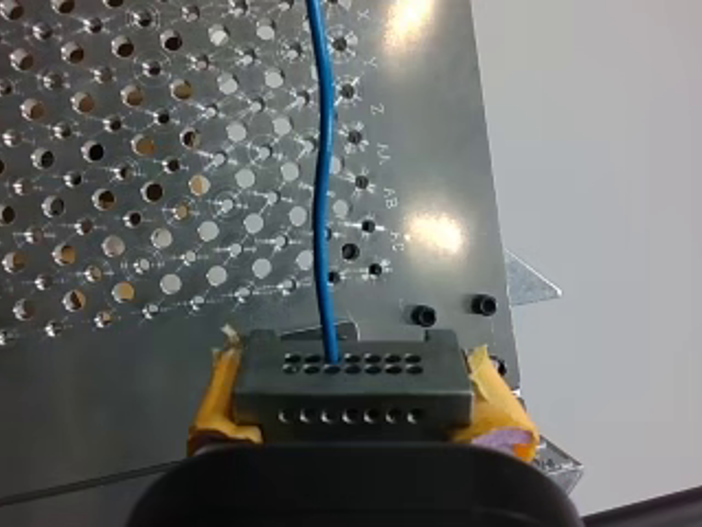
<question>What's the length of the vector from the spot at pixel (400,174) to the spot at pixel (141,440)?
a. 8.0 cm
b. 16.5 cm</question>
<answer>b</answer>
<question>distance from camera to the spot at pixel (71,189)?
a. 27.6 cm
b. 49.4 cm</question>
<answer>a</answer>
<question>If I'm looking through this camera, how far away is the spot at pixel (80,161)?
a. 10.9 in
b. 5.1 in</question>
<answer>a</answer>
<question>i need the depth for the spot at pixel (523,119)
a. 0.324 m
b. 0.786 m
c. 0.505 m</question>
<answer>a</answer>
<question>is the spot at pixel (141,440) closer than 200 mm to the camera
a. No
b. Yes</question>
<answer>a</answer>
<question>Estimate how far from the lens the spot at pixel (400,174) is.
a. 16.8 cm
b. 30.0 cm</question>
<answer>b</answer>
